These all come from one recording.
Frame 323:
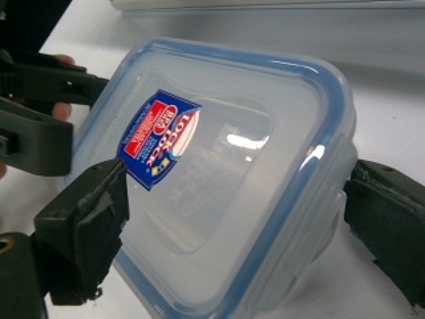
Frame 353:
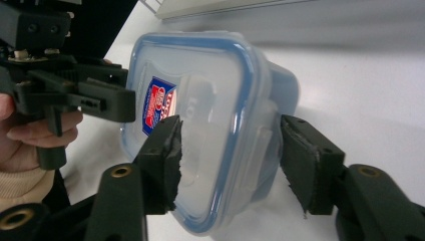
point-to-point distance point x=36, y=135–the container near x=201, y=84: 0.19 m
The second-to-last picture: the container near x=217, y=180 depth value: 0.09 m
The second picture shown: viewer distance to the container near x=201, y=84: 0.10 m
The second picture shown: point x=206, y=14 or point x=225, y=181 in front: point x=225, y=181
